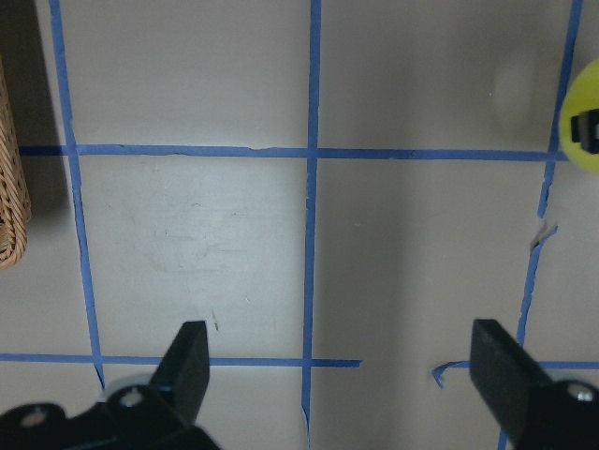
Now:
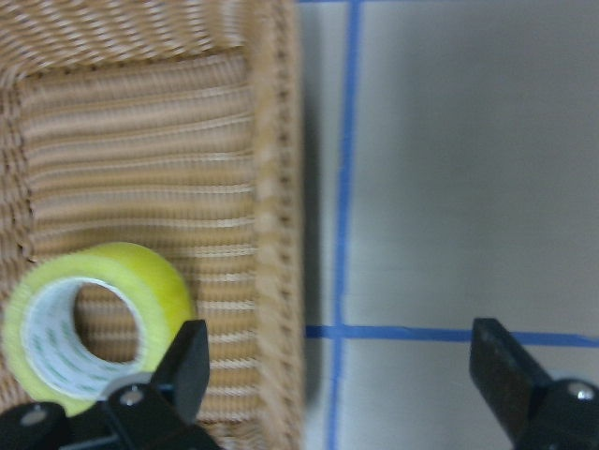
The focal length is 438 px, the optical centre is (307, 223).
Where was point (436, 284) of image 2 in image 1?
[138, 110]
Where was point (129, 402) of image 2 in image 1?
on the gripper
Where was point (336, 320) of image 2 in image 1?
[67, 140]
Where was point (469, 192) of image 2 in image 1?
[153, 36]
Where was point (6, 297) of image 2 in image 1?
out of view
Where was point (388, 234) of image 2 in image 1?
[97, 70]
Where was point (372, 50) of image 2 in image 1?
out of view
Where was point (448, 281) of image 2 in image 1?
[147, 108]
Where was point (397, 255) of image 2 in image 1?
[106, 87]
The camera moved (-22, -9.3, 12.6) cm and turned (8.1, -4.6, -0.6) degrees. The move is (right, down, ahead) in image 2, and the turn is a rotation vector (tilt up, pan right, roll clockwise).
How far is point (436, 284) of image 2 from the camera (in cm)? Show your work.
Same point in image 1: (138, 110)
Lens distortion: small
With the camera's turn undone = (138, 110) rotated by (-8.1, 4.6, 0.6) degrees = (182, 175)
Parallax in x = 182 - 436 = -254 px
Pixels from centre = 182 - 307 = -125 px
Depth = (focal length × move right - pixels from centre × move ahead) / parallax = (438 × (-22) - (-125) × 12.6) / (-254) = (-9636 - (-1575)) / (-254) = -8061 / (-254) = 31.7 cm
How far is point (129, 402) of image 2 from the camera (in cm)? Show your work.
Same point in image 1: it moves with the camera, so can't triangulate
Depth ≈ 9.6 cm
